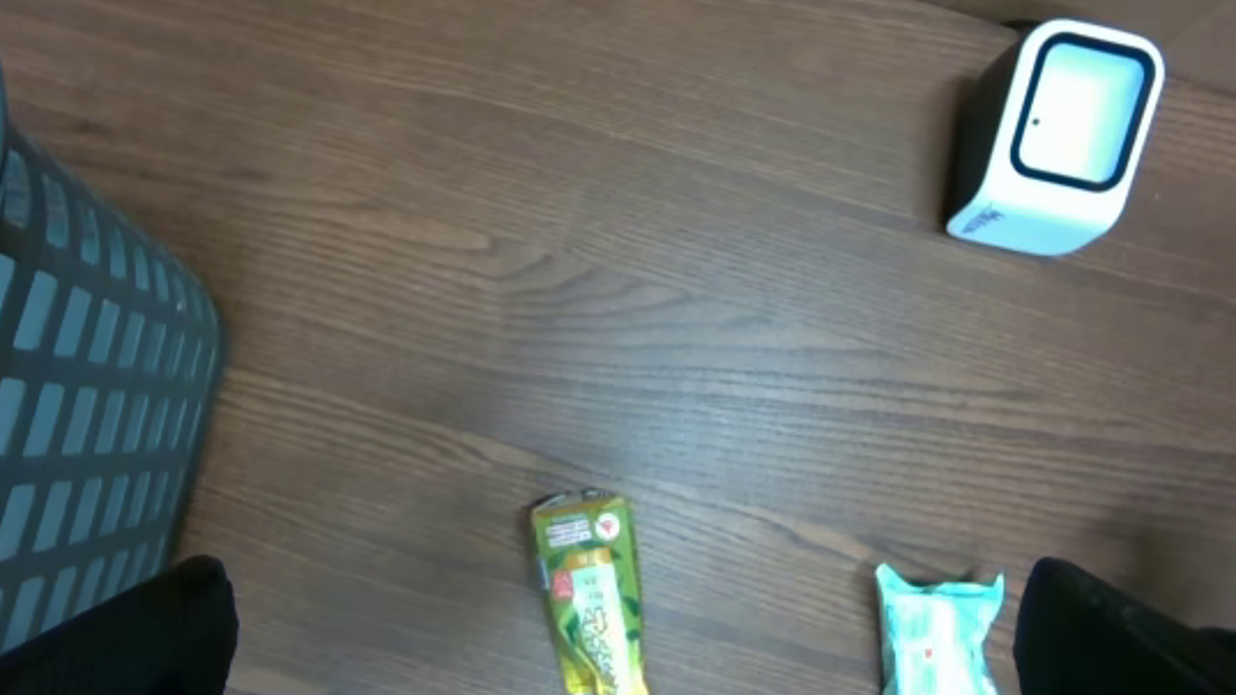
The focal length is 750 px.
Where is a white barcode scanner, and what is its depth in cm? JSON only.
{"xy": [1062, 102], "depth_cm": 43.8}
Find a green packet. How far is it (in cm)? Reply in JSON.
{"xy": [581, 518], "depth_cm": 41.7}
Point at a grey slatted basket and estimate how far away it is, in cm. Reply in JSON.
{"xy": [49, 346], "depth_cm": 25.4}
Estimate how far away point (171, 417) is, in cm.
37.4
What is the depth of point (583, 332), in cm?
47.3
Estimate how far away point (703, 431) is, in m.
0.470
